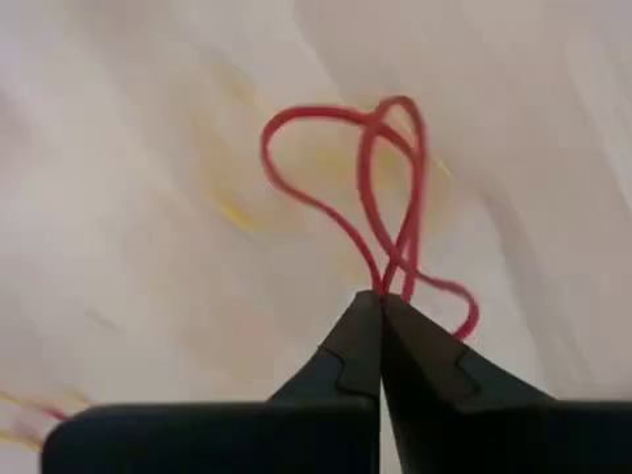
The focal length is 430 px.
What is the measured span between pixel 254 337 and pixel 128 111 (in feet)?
0.428

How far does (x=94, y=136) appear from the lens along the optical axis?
214 mm

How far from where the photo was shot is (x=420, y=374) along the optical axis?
67 millimetres

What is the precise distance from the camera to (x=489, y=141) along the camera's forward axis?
19.5 cm

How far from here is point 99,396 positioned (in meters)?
0.253

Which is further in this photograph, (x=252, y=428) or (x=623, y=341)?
(x=623, y=341)

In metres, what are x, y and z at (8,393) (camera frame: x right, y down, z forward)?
(-0.181, 0.092, 0.258)

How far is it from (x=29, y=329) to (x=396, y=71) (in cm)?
24.1

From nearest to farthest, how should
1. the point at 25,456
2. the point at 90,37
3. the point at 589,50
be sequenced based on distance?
the point at 589,50 < the point at 90,37 < the point at 25,456

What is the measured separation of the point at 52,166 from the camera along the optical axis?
8.66 inches

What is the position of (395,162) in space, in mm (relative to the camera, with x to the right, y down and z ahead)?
(38, -35, 202)

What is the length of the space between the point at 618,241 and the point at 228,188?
19.3cm

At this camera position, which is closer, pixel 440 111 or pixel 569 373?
pixel 440 111

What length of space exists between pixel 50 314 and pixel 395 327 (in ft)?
0.745

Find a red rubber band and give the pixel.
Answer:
(364, 171)

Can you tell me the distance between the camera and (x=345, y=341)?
0.077 m

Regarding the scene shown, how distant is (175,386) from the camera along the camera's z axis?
0.246 m

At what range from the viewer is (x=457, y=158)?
0.651 ft
